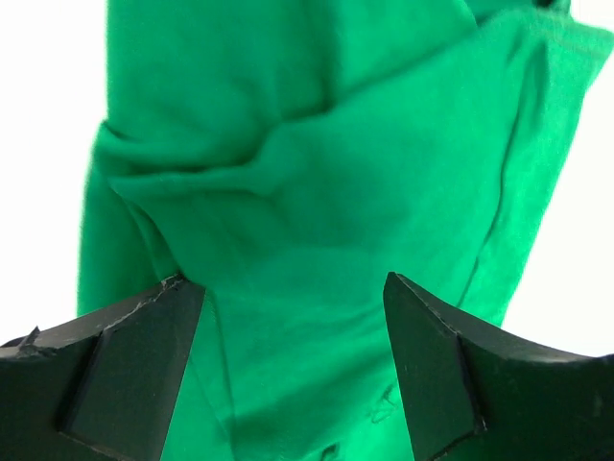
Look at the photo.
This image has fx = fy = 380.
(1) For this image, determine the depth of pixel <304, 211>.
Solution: around 5.6 inches
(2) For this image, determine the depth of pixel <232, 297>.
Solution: around 5.7 inches
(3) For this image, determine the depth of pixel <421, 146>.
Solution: around 6.1 inches
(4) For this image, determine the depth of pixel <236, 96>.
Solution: around 4.9 inches
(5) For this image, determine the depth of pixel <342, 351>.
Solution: around 6.8 inches
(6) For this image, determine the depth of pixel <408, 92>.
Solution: around 5.7 inches
